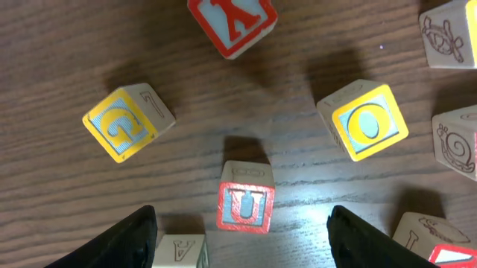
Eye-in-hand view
Is the yellow-faced cube near <131, 117>'s pixel x-coordinate less than half the image width?
Yes.
If you ran np.fliplr on the photo, which side would the patterned cube near <448, 22> appear on, right or left?
Left.
In standard image pixel coordinates, would the check x(the patterned cube near <448, 22>) > x(the yellow-faced cube near <131, 117>) pass?
Yes.
Working up from the photo's lower edge, would the yellow-faced cube near <131, 117> be met sooner than the patterned cube near <448, 22>?
Yes.
Treating the image as a 2D array with row 0 at the bottom, is the yellow-faced cube near <131, 117> in a lower-numbered row than the patterned cube near <448, 22>?
Yes.
